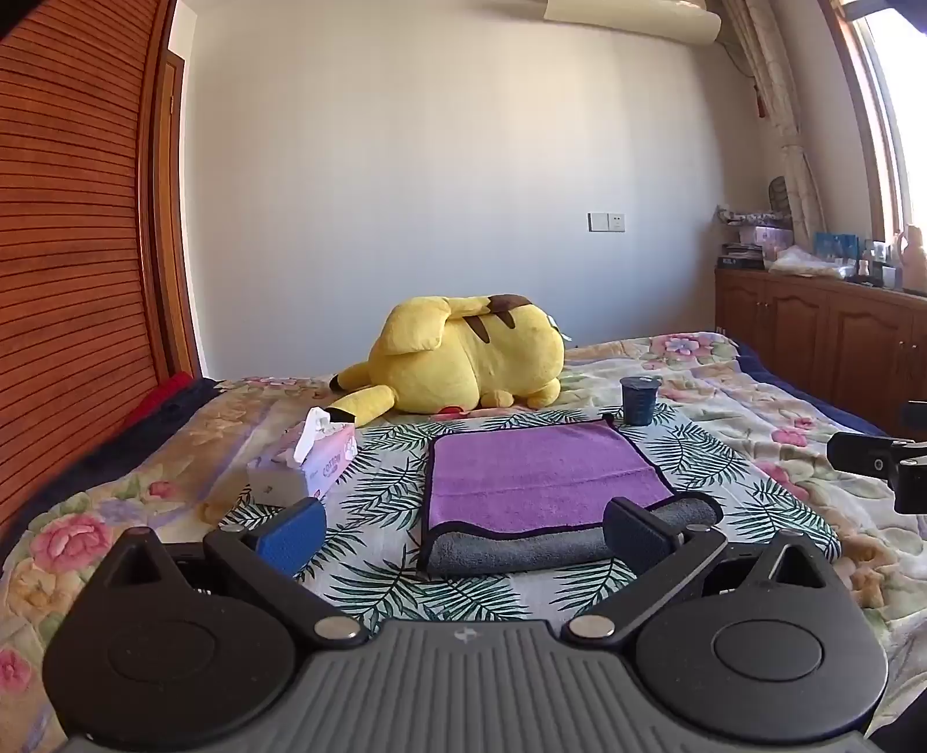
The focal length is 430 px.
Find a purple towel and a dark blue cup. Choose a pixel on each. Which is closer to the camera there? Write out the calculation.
Purple towel: pixel (539, 472), depth ≈ 52.3 cm
Dark blue cup: pixel (639, 400), depth ≈ 63.5 cm
Comparison: 52.3 < 63.5
Closer to the camera: purple towel
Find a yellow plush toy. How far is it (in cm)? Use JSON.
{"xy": [464, 362], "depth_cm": 80.4}
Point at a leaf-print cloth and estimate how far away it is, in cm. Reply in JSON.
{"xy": [383, 493], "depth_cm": 50.5}
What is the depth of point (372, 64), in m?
1.414
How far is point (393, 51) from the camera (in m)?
1.399
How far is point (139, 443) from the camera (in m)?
0.593
